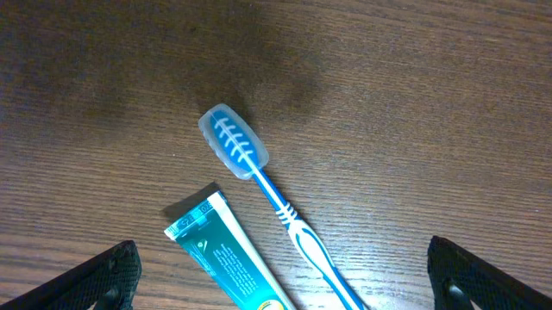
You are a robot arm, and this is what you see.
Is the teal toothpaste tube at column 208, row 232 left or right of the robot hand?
left
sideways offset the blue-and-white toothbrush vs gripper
1.8 cm left
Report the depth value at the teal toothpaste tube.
14.6 cm
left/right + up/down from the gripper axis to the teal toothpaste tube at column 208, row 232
3.4 cm left, then 2.7 cm down
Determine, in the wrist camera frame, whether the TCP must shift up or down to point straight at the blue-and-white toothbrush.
up
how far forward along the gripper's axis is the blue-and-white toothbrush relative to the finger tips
4.7 cm
